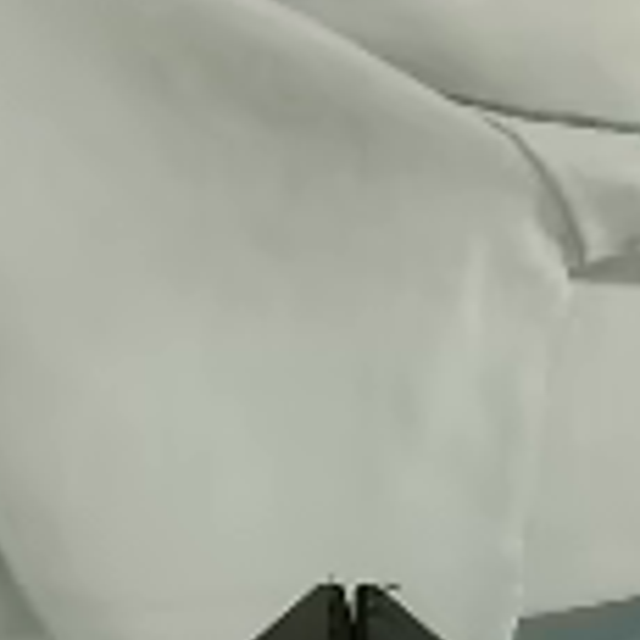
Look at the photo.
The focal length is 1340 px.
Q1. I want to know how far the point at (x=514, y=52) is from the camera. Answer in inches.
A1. 13 inches.

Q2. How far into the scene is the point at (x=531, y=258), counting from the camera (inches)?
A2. 13 inches.

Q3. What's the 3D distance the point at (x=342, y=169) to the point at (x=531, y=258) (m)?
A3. 0.06 metres.

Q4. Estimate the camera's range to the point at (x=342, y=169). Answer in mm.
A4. 300 millimetres.

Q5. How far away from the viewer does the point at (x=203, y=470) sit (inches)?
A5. 11 inches.

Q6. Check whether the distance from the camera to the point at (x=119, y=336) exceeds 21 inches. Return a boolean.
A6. False

